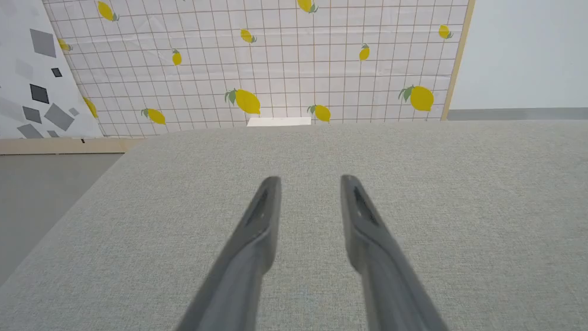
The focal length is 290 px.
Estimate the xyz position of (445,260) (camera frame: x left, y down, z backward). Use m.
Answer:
(-0.133, 0.083, -0.247)

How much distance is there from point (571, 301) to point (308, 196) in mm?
241

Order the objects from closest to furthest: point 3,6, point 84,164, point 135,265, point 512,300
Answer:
point 512,300 → point 135,265 → point 3,6 → point 84,164

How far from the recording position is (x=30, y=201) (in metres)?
0.942

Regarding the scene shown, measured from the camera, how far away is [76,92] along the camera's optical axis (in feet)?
3.203

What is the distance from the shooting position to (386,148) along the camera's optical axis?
15.75 inches

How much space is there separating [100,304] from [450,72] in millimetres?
1011

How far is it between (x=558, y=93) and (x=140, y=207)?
148.7 cm

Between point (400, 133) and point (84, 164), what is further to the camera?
point (84, 164)

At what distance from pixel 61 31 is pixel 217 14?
1.619ft

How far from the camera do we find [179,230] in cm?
30.2

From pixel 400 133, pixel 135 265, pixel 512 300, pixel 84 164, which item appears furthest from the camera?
pixel 84 164

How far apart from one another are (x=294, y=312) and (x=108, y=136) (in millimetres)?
1123

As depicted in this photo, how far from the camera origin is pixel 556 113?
1.141 metres

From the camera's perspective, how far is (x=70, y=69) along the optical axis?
92.8 centimetres

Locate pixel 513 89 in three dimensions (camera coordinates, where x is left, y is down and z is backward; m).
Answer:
(-0.867, -0.300, -1.094)

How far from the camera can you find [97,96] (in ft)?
3.227

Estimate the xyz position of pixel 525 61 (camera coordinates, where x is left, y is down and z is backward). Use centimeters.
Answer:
(-86.7, -39.2, -103.1)

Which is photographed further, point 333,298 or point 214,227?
point 214,227

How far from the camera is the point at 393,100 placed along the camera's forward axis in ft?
3.116

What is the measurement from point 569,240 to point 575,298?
0.064 meters

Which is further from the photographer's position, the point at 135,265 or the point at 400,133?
the point at 400,133

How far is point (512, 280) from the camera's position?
22.8 centimetres
